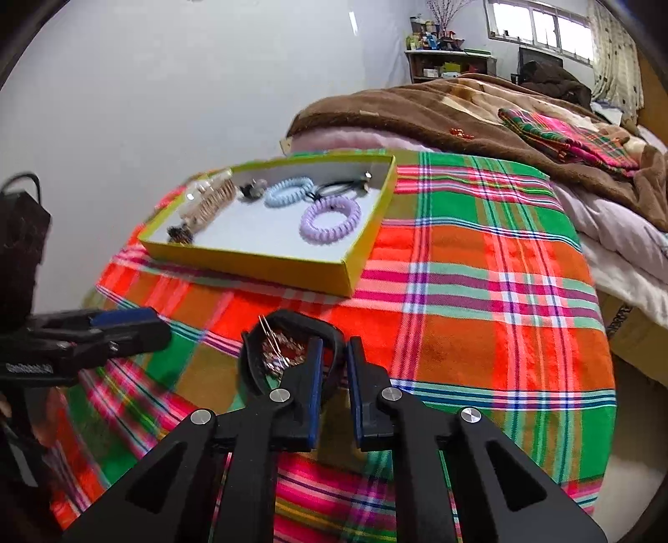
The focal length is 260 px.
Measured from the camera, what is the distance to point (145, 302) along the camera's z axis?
0.706 feet

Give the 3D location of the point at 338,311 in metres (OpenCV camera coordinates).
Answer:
(0.004, 0.019, 0.162)

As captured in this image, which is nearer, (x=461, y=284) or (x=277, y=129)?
(x=461, y=284)

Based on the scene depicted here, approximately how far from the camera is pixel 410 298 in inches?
6.12

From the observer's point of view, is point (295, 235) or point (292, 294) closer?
point (292, 294)

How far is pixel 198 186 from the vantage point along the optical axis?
11.06 inches

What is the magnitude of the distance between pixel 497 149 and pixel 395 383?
416mm

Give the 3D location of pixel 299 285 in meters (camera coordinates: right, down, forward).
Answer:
(-0.022, 0.003, 0.177)

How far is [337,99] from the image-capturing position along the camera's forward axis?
1.615 feet

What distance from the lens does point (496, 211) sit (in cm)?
19.2

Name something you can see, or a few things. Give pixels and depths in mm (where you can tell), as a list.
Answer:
- brown blanket (439, 109): 457 mm
- sparkly rhinestone charm (278, 352): 139 mm
- yellow tray (250, 264): 179 mm
- plaid cloth (479, 267): 157 mm
- black hair band (292, 315)

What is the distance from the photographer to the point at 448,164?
256mm

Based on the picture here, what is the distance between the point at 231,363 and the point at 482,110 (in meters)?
0.789

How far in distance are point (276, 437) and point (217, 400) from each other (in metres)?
0.094

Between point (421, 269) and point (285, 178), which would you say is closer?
point (421, 269)

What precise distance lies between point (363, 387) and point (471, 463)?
4.5 cm

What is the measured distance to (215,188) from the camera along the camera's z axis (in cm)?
27.1

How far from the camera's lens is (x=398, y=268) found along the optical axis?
0.174 m
